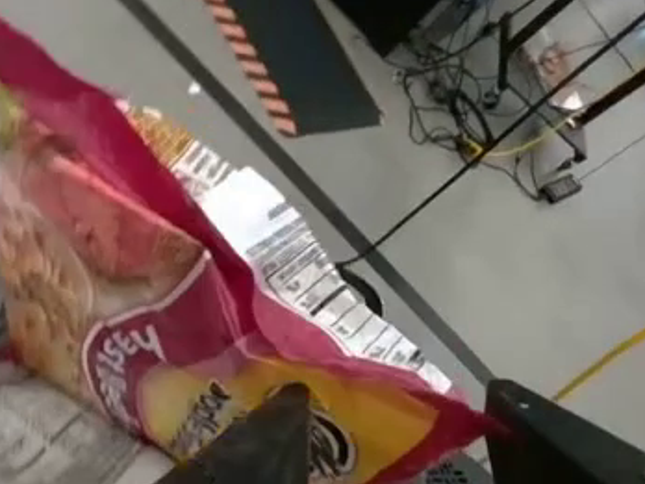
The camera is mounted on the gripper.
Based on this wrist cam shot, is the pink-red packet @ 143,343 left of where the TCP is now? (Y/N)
Y
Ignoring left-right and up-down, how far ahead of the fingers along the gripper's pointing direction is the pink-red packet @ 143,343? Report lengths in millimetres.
The pink-red packet @ 143,343: 27 millimeters.
